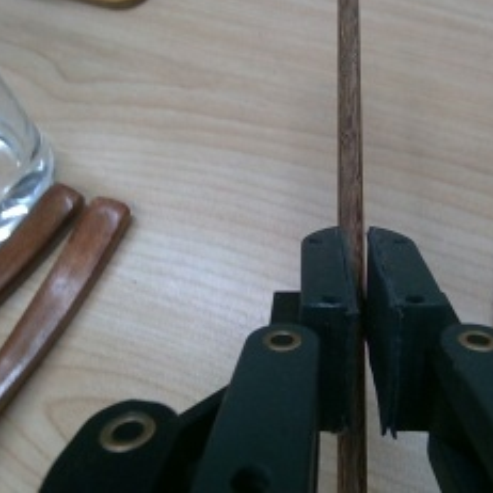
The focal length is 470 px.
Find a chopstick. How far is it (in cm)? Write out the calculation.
Pixel: (101, 229)
Edge pixels: (4, 341), (38, 363)
Apparent span = √((38 - 4)² + (363 - 341)²) = 40 px
Physical span ≈ 1.3 cm
Depth = focal length × physical span / apparent span = 470 × 1.3 / 40 = 15.3 cm
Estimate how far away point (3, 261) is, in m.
0.156
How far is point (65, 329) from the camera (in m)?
0.149
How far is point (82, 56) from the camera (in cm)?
21.5
